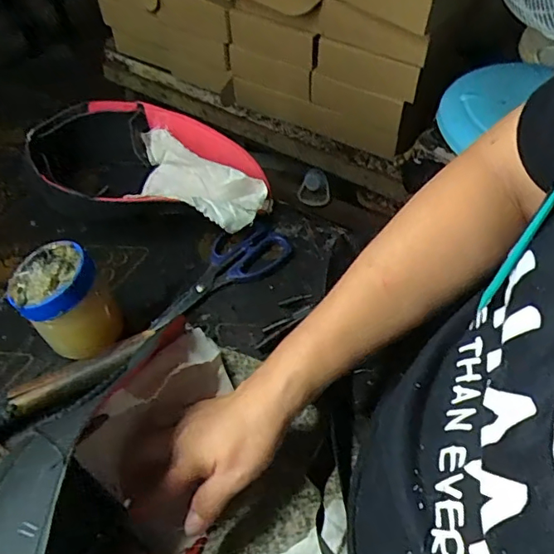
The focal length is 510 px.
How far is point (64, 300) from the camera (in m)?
0.45
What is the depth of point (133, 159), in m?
0.58
